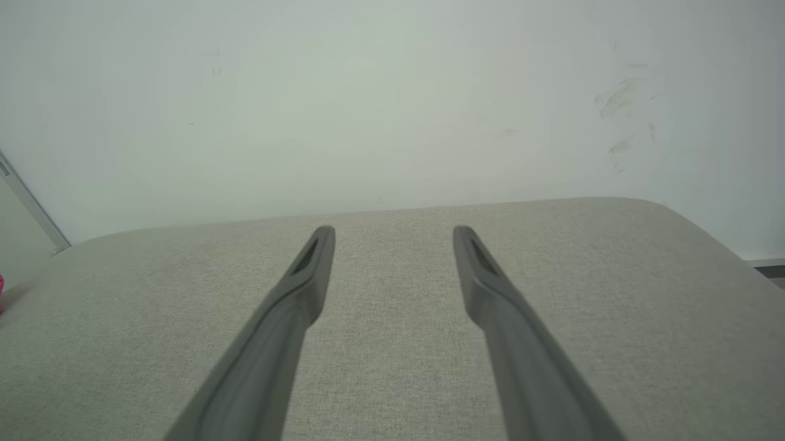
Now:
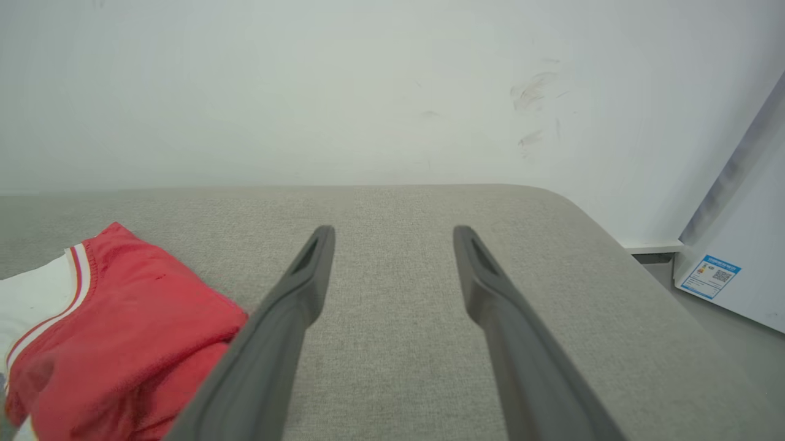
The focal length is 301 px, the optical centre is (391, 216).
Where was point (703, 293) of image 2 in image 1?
out of view
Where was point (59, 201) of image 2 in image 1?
[194, 232]
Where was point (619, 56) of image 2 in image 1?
[716, 50]
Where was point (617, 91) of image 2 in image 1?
[718, 88]
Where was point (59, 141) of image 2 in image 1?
[187, 182]
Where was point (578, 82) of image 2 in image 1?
[671, 83]
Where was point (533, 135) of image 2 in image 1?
[623, 142]
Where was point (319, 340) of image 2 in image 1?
[432, 355]
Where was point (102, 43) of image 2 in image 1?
[221, 101]
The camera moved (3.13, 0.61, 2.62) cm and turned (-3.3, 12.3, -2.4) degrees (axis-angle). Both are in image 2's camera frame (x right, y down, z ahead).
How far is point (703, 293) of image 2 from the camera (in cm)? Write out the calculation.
In image 1: out of view, so can't triangulate
Estimated depth ≈ 69.7 cm
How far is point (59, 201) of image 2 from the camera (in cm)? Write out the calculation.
In image 1: (194, 232)
Lens distortion: too large to triangulate
Estimated depth ≈ 41.3 cm
